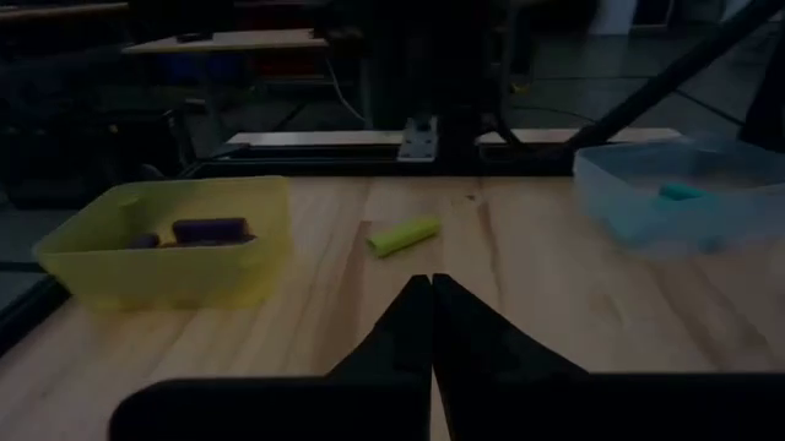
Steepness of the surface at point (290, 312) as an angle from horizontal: 0 deg
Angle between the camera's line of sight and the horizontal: 33 deg
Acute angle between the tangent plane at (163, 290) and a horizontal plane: 85 deg
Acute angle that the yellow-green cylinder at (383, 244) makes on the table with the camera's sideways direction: 32 deg
